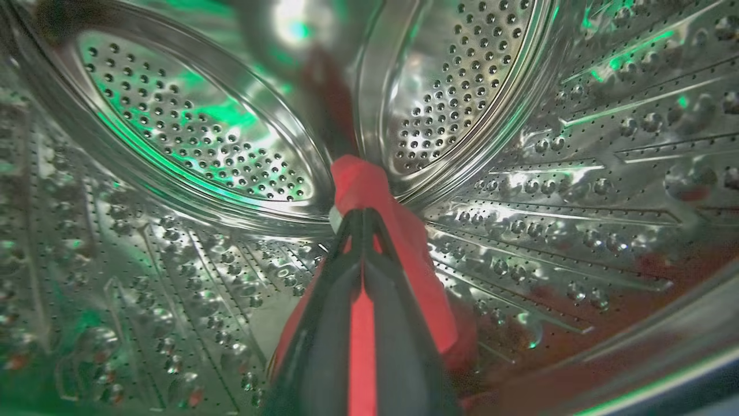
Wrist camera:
depth to the surface at (440, 28): 29 centimetres.
